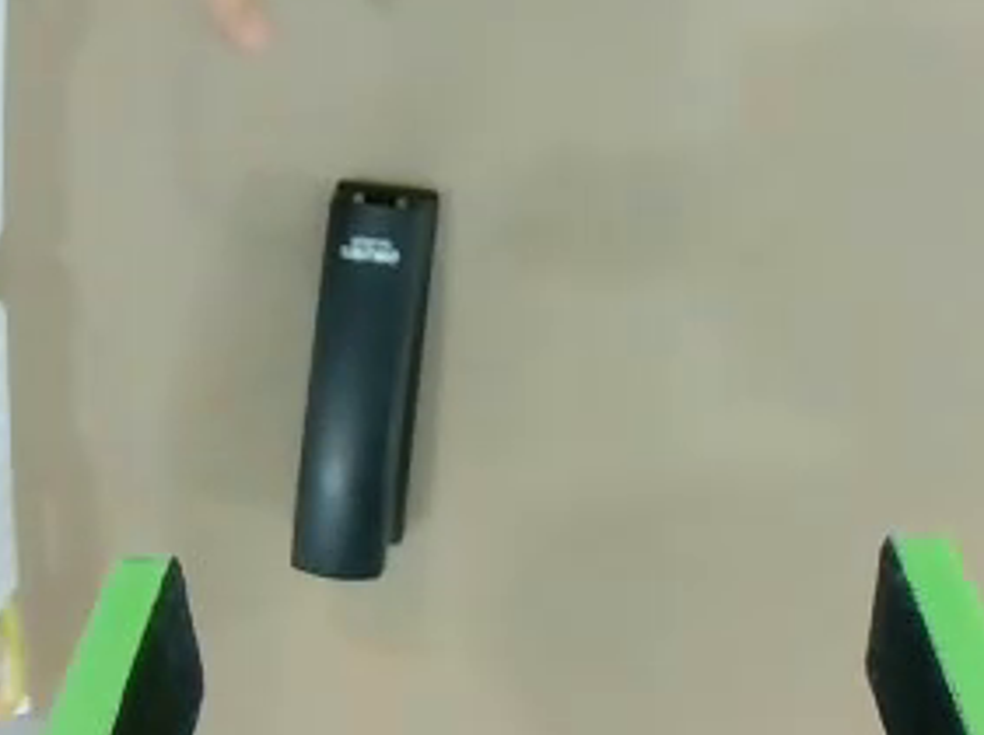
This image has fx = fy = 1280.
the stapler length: 11.7 cm
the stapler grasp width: 3.1 cm
